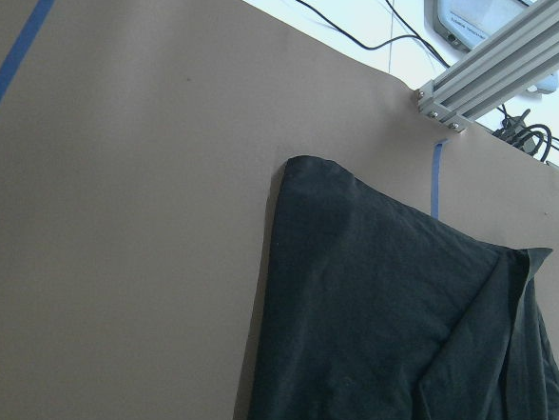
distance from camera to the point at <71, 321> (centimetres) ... 28.0
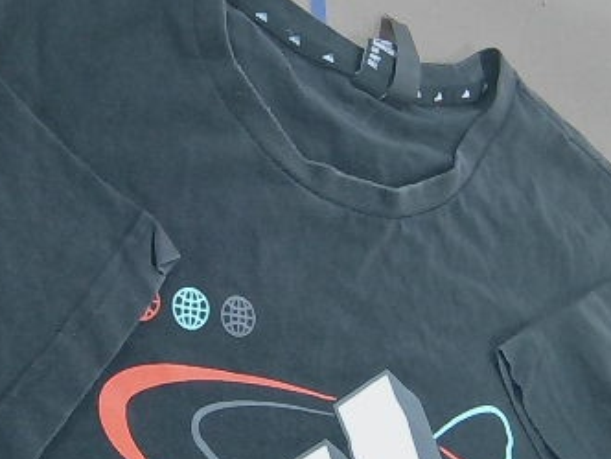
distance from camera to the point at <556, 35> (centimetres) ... 57.5
